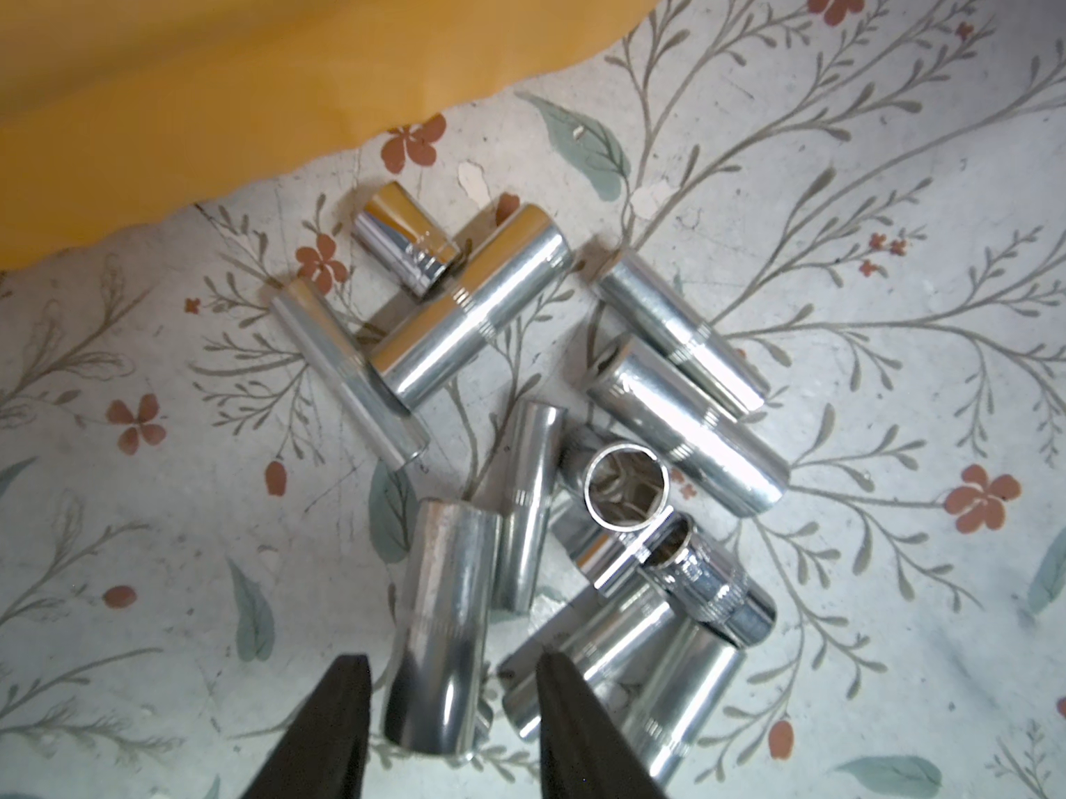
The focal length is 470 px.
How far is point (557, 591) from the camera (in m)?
0.119
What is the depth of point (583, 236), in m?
0.113
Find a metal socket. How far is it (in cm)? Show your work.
Location: (395, 433)
Endpoints: (282, 288), (414, 458)
Apparent size = √((414 - 282)² + (458 - 288)²) = 215 px
Physical size ≈ 4.8 cm
Distance = focal length · physical size / apparent size = 470 · 4.8 / 215 = 10.5 cm
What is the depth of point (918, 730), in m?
0.124
